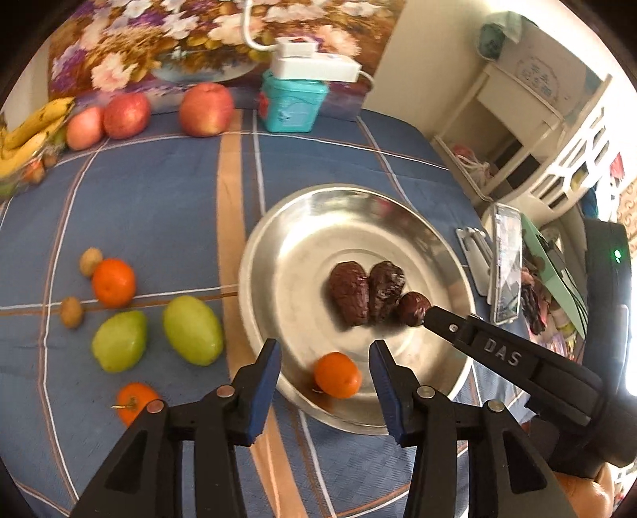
> Length of the straight line joining the spot at (x=283, y=187) and the spot at (x=302, y=438), in meters? Leave out the unit.
0.233
> quick q: the spot at (x=460, y=320) farther from cam than the spot at (x=283, y=187)?
No.
> Does the spot at (x=522, y=365) sit beyond the 0.2m mark from the camera?
No.
> Depth-wise, which is further back, the spot at (x=275, y=196) or the spot at (x=269, y=133)?
spot at (x=269, y=133)
> Camera-wise, the spot at (x=181, y=175) or the spot at (x=302, y=438), which is closer?
spot at (x=302, y=438)
> How far are the spot at (x=460, y=320) and the spot at (x=522, y=365) from each other, in meters? Leave out the unit.
0.072
> How far apart are the spot at (x=275, y=196) and the spot at (x=269, y=133) in real space, point to point, in meters? Leave out the unit.
0.134
